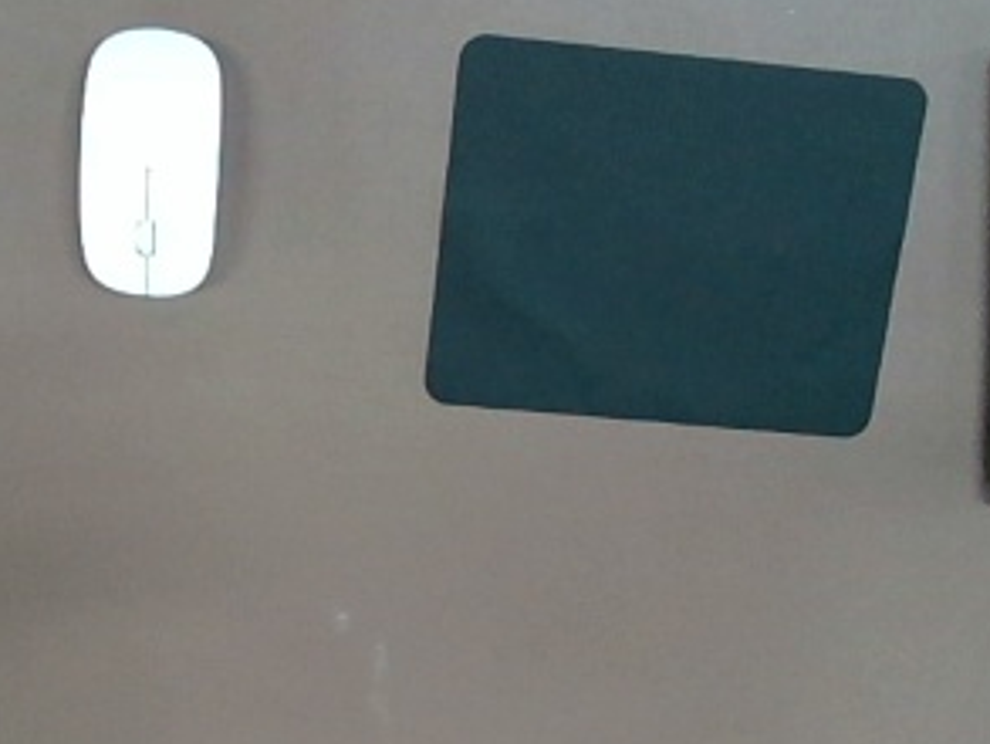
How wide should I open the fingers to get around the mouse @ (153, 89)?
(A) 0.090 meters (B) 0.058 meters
B
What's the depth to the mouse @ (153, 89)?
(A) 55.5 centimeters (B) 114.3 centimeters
A
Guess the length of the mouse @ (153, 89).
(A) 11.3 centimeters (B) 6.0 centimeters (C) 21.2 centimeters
A
